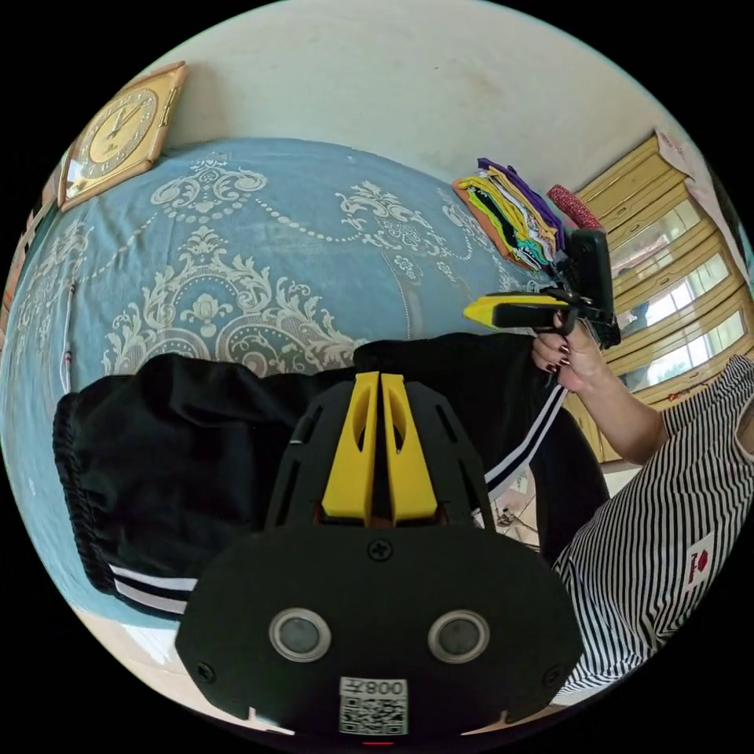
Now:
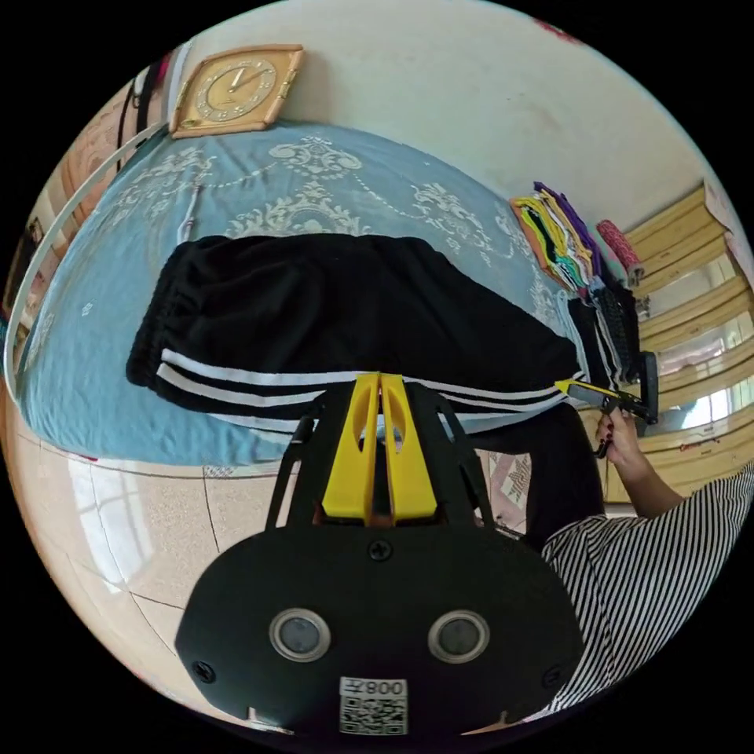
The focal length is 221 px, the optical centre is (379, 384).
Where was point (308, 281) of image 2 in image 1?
[211, 438]
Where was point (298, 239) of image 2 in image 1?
[176, 364]
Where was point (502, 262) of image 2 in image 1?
[464, 267]
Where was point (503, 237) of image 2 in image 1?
[456, 232]
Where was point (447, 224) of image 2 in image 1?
[390, 236]
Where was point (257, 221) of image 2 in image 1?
[134, 326]
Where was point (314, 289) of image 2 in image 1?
[224, 448]
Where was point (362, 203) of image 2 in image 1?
[270, 240]
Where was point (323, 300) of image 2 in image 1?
[242, 459]
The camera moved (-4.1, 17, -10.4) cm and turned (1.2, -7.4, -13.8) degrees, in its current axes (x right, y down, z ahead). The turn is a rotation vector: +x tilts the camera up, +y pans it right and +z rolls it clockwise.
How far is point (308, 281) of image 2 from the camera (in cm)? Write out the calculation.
In image 1: (211, 438)
Lens distortion: too large to triangulate
Estimated depth ≈ 29.7 cm
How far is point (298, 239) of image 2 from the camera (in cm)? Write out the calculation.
In image 1: (176, 364)
Lens distortion: too large to triangulate
Estimated depth ≈ 29.5 cm
